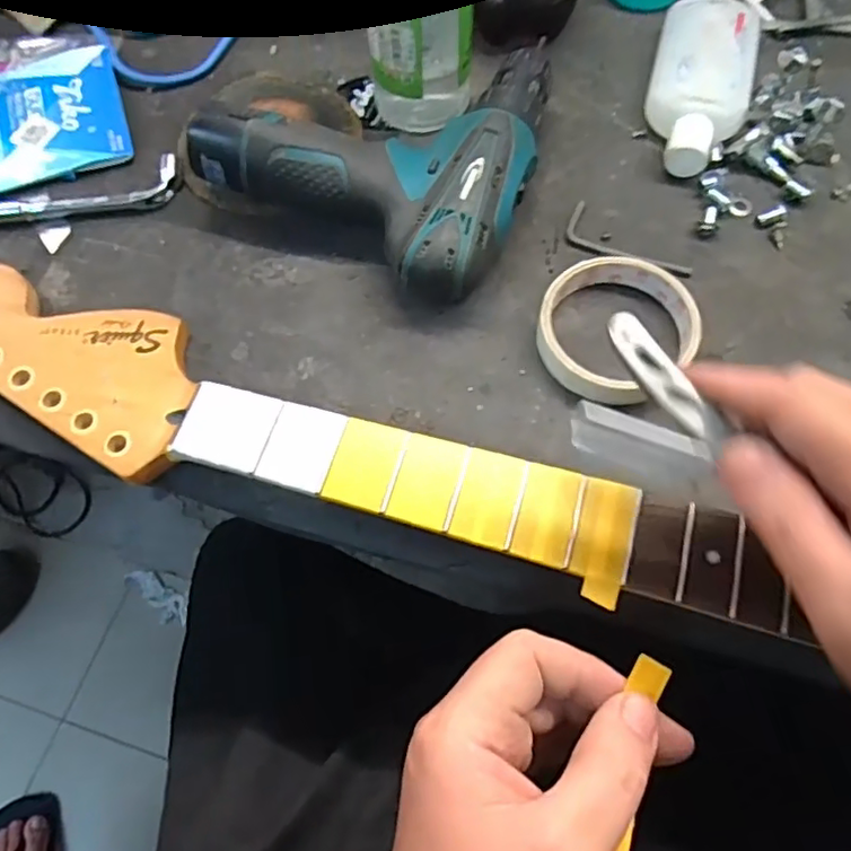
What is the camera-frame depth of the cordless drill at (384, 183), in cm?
41.1
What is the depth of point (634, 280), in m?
0.36
